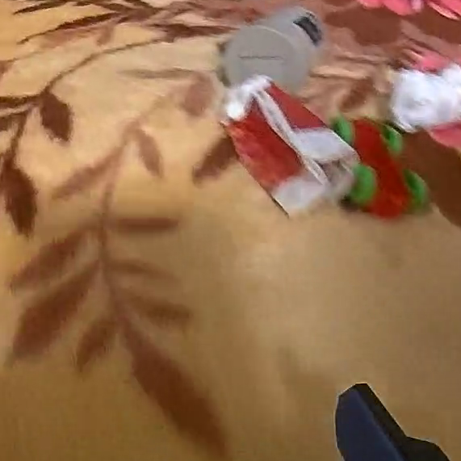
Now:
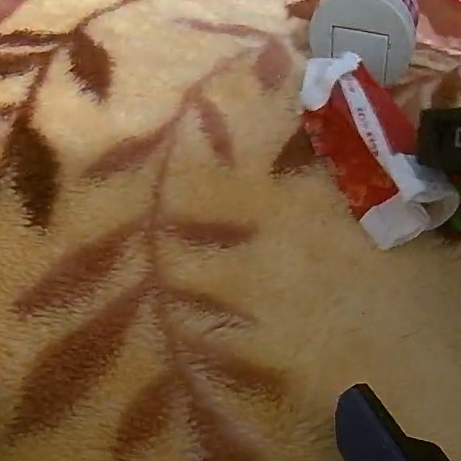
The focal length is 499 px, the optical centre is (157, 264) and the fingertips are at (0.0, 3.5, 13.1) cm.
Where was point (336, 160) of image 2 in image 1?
[254, 157]
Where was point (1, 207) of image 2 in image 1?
out of view
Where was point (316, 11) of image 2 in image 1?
[229, 49]
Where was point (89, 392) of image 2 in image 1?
[60, 331]
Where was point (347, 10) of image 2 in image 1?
[249, 43]
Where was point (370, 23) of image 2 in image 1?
[268, 51]
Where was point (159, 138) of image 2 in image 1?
[107, 164]
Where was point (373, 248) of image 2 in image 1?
[279, 223]
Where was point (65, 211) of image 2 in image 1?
[41, 221]
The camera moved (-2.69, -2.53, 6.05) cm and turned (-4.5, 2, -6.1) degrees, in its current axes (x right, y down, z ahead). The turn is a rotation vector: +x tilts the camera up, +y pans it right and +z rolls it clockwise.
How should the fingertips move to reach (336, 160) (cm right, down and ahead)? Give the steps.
In image 1: (254, 157)
Lens distortion: too large to triangulate
Depth ≈ 17.9 cm
Right of the camera ≈ 6.8 cm
Down from the camera ≈ -4.0 cm
From the fingertips = (right, down, depth) − fingertips = (6.8, -4.0, 17.9) − (0.0, 3.5, 13.1) = (6.8, -7.5, 4.8) cm
Between the fingers? no
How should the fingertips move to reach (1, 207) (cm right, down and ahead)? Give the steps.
In image 1: out of view, so can't triangulate
Depth ≈ 14.5 cm
Right of the camera ≈ -4.7 cm
Down from the camera ≈ -1.7 cm
From the fingertips = (right, down, depth) − fingertips = (-4.7, -1.7, 14.5) − (0.0, 3.5, 13.1) = (-4.7, -5.2, 1.4) cm
Between the fingers? no
